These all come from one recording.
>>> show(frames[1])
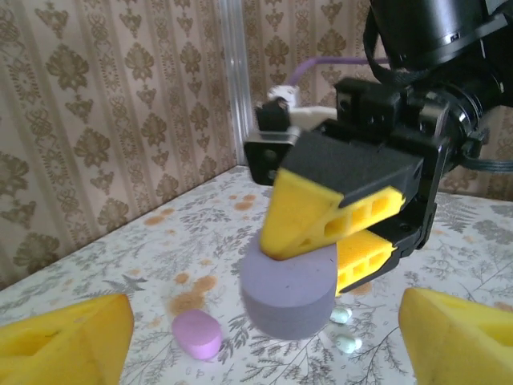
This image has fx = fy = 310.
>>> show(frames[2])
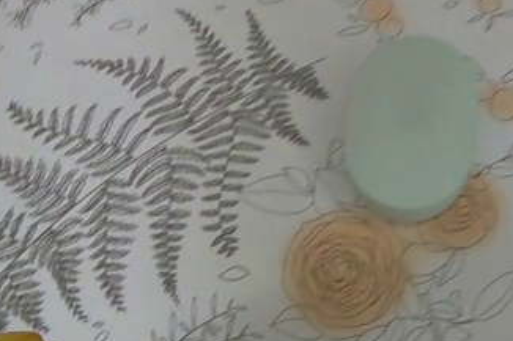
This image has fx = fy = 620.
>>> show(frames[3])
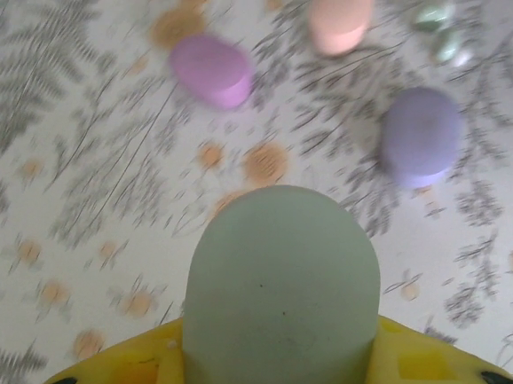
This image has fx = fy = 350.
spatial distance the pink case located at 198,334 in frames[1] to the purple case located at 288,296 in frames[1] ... 24.3cm
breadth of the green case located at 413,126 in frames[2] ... 4.1cm
